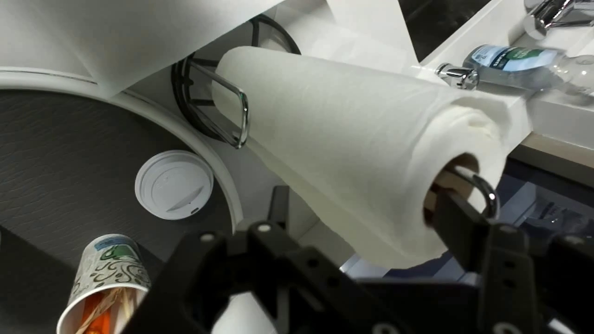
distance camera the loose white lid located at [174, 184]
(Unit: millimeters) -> Roughly 409 millimeters
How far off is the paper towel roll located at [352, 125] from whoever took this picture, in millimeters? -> Roughly 195 millimeters
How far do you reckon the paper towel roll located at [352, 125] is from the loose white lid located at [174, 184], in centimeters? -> Roughly 28.4 centimeters
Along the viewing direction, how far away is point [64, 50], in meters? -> Roughly 0.332 meters
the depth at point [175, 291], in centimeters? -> Roughly 8.8 centimeters
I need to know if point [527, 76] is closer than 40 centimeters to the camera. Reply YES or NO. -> NO
